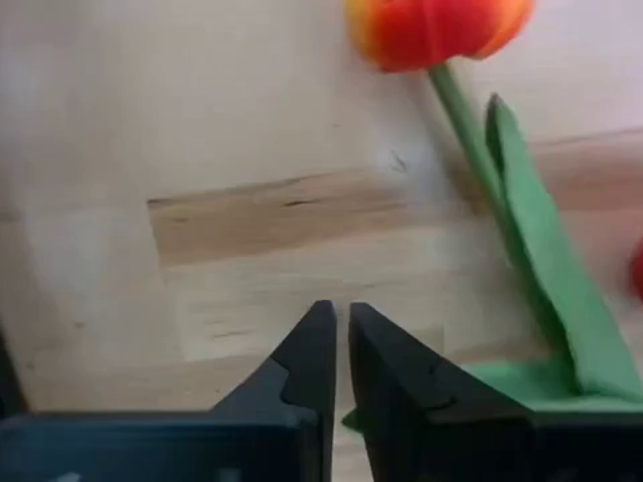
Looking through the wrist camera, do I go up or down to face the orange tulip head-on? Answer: The gripper should go up.
